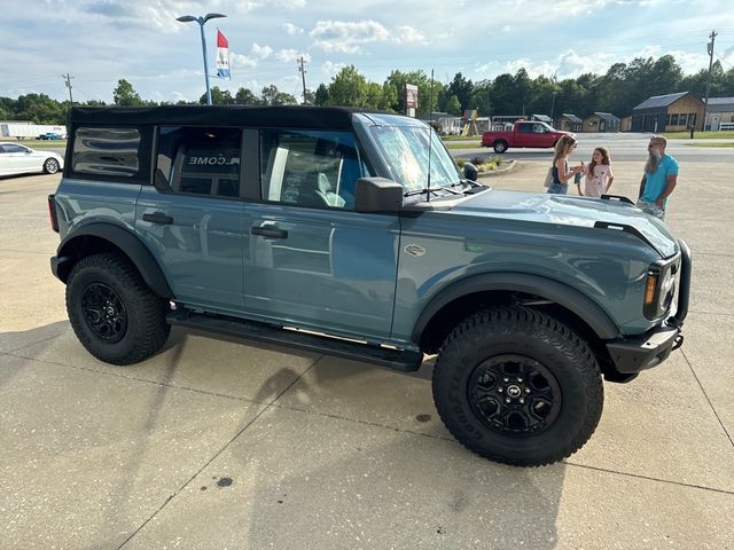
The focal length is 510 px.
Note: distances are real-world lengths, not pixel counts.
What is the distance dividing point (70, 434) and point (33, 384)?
2.95 feet

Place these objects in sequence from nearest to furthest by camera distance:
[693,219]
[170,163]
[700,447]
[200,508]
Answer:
[200,508] → [700,447] → [170,163] → [693,219]

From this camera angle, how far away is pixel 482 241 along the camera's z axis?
264 cm

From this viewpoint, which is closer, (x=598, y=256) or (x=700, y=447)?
(x=598, y=256)

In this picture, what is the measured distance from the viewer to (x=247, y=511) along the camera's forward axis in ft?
7.85

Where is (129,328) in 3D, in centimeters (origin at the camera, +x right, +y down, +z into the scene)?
(-176, 39, 374)

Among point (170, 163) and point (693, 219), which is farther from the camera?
point (693, 219)

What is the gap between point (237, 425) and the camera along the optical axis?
312 cm

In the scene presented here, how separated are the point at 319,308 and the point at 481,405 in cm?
111

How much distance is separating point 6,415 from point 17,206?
11.2 metres

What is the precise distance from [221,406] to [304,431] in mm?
658

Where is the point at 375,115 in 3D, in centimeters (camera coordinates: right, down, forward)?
(6, -104, 329)

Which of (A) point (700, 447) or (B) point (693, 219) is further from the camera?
(B) point (693, 219)

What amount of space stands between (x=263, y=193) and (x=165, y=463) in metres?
1.68

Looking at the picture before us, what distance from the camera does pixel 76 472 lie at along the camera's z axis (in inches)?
105

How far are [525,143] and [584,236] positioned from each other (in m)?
28.0

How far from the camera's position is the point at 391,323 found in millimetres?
2965

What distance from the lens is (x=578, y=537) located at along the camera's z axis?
2246 millimetres

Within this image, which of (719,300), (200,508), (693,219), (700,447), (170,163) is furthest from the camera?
(693,219)

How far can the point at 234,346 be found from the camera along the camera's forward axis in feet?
13.9

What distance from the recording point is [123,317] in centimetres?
378

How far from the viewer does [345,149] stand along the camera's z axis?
3.05m

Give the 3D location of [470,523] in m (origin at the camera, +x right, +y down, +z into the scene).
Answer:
(0.48, 1.15, 2.34)
